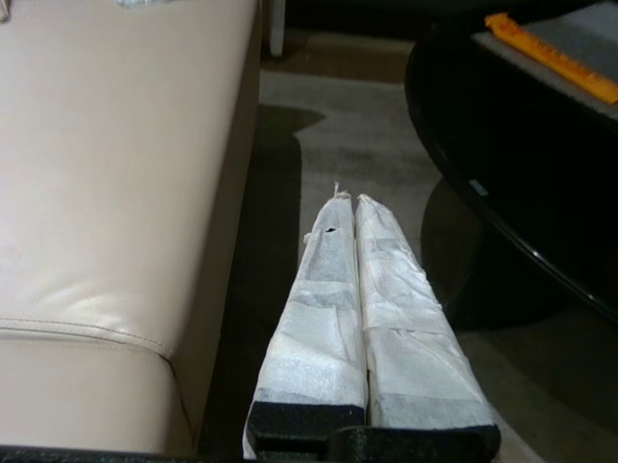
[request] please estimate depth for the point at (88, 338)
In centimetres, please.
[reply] 32.9
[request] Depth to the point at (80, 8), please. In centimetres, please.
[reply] 67.1
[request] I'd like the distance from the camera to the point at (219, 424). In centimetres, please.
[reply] 70.6
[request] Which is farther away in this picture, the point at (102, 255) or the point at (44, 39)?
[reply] point at (44, 39)
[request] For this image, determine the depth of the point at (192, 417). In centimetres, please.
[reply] 45.9
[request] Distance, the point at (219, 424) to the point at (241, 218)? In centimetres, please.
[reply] 45.7
